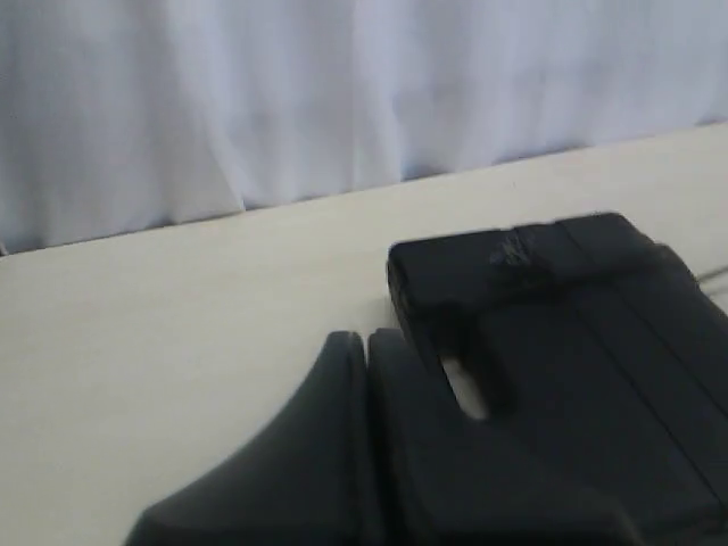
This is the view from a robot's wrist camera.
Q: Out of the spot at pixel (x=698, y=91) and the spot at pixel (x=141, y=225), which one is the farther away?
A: spot at pixel (x=698, y=91)
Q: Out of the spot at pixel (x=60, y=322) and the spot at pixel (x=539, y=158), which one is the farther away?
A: spot at pixel (x=539, y=158)
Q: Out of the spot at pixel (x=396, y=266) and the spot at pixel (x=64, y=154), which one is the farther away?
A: spot at pixel (x=64, y=154)
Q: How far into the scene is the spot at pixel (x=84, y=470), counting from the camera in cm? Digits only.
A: 38.7
